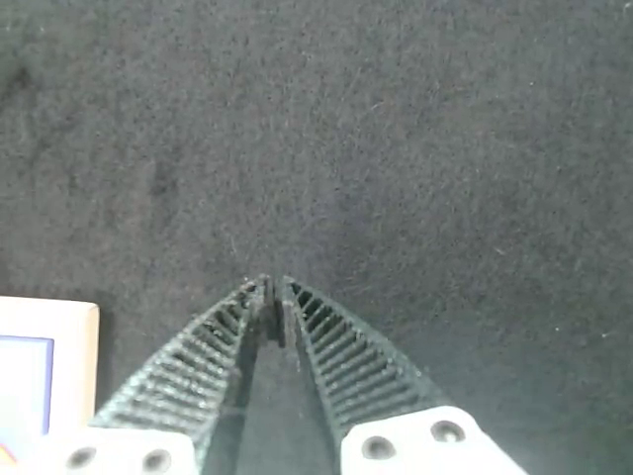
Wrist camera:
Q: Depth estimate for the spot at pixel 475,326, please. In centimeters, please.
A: 14.8
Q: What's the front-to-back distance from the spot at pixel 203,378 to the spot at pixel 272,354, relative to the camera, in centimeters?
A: 5.9
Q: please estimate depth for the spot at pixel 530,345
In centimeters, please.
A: 14.8
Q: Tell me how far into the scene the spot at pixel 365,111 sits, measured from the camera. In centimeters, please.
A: 14.5
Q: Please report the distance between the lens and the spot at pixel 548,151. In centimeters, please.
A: 14.6
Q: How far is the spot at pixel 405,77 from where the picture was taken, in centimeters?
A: 14.5
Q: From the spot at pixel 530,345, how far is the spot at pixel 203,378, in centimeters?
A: 11.1
